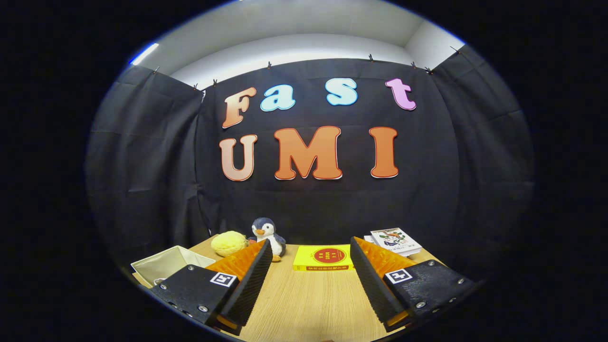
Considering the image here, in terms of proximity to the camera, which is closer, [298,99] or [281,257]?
[281,257]

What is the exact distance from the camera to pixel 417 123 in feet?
2.287

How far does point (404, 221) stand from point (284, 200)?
712 millimetres

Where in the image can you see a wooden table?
[308, 304]

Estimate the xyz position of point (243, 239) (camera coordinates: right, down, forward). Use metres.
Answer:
(-0.313, 0.346, 0.652)

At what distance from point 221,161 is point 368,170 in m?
0.947

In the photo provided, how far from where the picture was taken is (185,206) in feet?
2.844

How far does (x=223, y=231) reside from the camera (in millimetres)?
982

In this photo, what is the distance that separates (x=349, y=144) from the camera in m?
0.782

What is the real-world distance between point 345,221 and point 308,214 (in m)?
0.214

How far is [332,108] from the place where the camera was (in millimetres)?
785

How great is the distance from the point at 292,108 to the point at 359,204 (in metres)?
0.732

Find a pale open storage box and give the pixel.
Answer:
(168, 266)

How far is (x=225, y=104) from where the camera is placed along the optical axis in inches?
36.96

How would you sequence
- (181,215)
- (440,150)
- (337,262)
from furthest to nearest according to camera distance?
(181,215) → (440,150) → (337,262)

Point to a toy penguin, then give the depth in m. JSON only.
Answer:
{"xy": [267, 235], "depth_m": 0.608}

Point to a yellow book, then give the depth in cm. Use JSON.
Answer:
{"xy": [323, 259], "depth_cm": 55.7}

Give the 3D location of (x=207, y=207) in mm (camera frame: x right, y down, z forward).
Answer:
(-767, 261, 981)

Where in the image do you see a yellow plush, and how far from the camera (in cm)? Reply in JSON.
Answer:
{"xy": [229, 243], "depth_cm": 55.7}

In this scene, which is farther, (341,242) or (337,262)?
(341,242)

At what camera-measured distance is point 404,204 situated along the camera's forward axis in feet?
2.437

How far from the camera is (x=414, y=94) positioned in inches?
26.78
